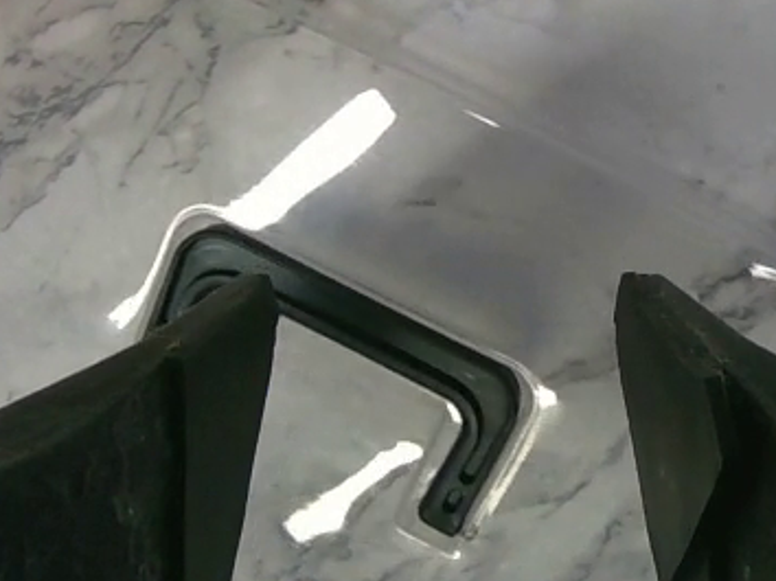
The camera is 183 mm above the table.
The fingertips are 43 mm off the table.
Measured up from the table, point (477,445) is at 22 mm.
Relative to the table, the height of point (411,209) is 0 mm.
